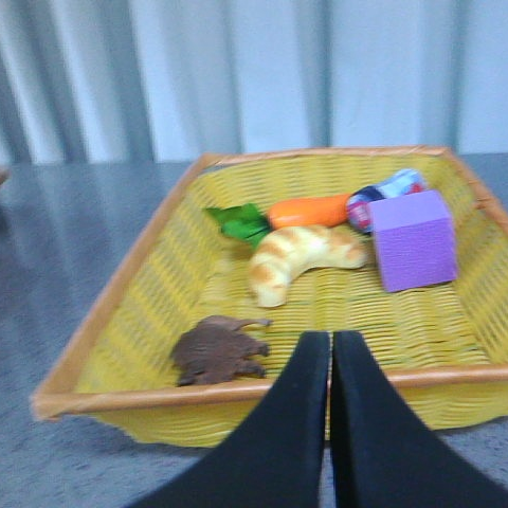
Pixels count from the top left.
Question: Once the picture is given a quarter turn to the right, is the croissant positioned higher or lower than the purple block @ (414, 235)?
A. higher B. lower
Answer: A

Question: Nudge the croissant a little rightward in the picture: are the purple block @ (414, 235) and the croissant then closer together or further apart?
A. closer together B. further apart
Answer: A

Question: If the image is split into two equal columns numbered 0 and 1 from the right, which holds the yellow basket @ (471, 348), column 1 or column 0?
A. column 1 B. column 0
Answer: B

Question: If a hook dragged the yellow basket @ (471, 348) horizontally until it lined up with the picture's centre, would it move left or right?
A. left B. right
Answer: A

